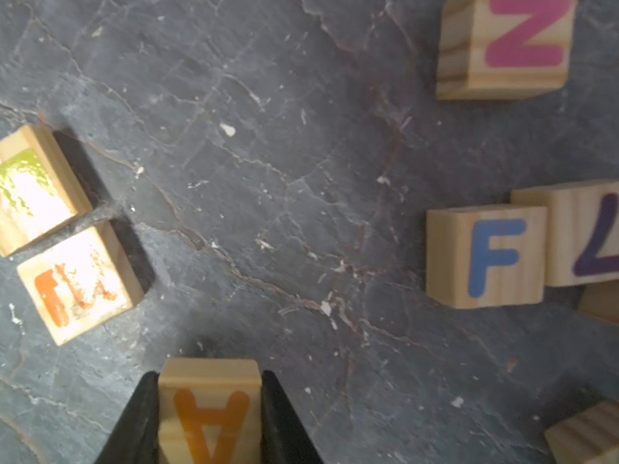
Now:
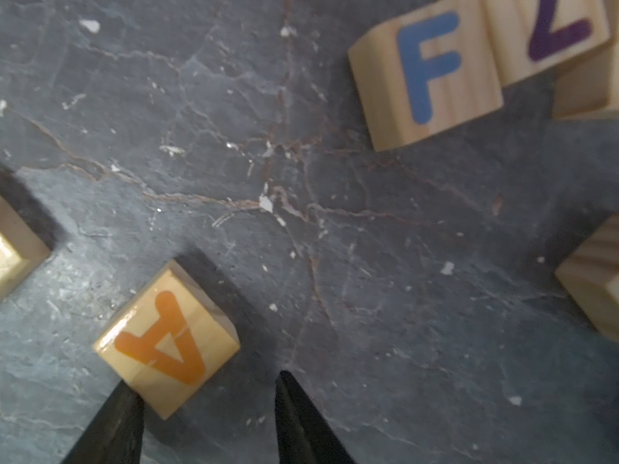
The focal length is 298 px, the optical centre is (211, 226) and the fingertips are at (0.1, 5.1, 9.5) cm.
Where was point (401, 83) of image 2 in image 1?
[467, 262]
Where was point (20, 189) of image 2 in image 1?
[135, 239]
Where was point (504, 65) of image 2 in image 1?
[551, 271]
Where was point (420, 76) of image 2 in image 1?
[483, 261]
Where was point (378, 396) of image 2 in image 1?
out of view
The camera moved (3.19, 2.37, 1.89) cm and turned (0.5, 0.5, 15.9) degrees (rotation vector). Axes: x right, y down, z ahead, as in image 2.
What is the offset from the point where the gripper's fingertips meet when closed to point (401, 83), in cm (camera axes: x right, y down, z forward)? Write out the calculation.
Match in image 1: (467, 262)
Lens distortion: small, but non-square pixels can throw off triangulation
Depth by eye ~ 7.8 cm
Right of the camera ~ 5.0 cm
Down from the camera ~ -3.5 cm
From the fingertips = (right, down, depth) - fingertips = (5.0, -3.5, 7.8) - (0.1, 5.1, 9.5) = (4.9, -8.6, -1.7) cm
Between the fingers? no
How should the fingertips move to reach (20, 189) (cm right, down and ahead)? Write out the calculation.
Match in image 1: (135, 239)
Lens distortion: small
With the camera's turn undone = (135, 239) rotated by (-0.5, -0.5, -15.9) degrees = (139, 262)
Shift in x = 139 - 20 = 119 px
Pixels from centre = 139 - 211 = -72 px
Depth = (focal length * move right - pixels from centre * move ahead) / shift = (298 * 3.19 - (-72) * 1.89) / 119 = (950.62 - (-136.08)) / 119 = 1086.7 / 119 = 9.1 cm
Right of the camera = (x - centre x) * depth / focal length = (20 - 211) * 9.1 / 298 = -5.8 cm
Down from the camera = (y - centre y) * depth / focal length = (189 - 226) * 9.1 / 298 = -1.1 cm
From the fingertips = (right, down, depth) - fingertips = (-5.8, -1.1, 9.1) - (0.1, 5.1, 9.5) = (-5.9, -6.2, -0.4) cm
Between the fingers? no
